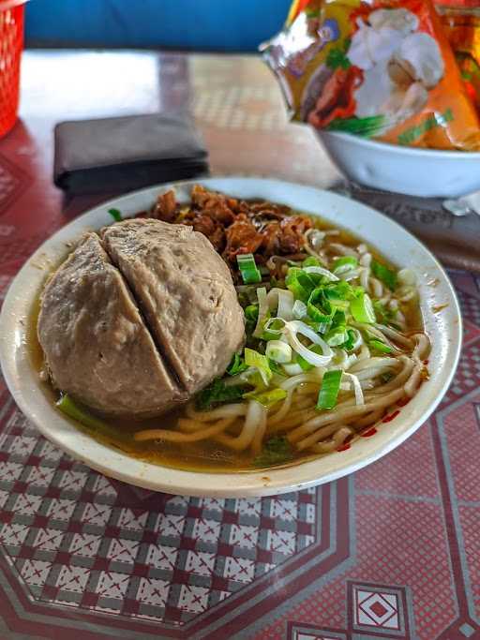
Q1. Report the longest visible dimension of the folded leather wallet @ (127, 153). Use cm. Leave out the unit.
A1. 9.9

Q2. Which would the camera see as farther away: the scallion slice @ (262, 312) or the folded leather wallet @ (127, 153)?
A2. folded leather wallet

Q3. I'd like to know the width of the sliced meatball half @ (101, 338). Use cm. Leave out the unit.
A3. 4.7

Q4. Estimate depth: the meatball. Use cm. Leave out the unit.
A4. 38.6

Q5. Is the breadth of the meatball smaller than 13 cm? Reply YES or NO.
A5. YES

